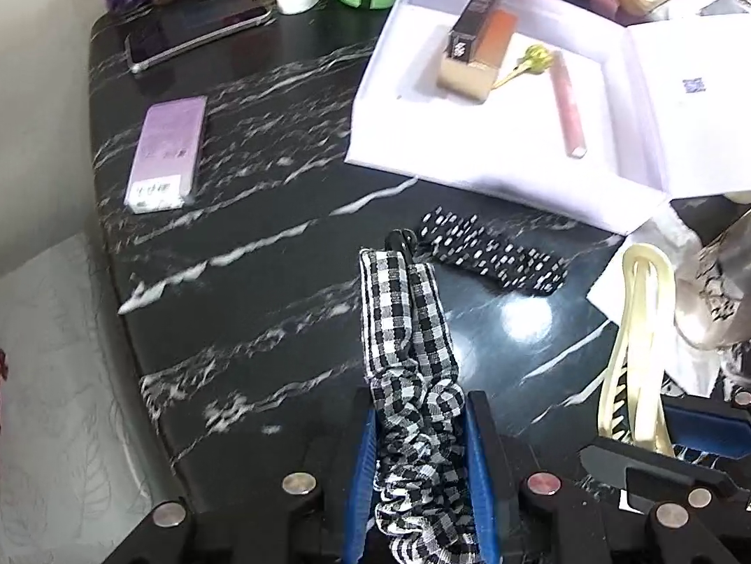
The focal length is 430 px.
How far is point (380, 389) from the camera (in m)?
0.11
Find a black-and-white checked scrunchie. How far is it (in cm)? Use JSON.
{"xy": [424, 509], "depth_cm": 10.3}
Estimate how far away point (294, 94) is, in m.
0.30
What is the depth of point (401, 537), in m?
0.10
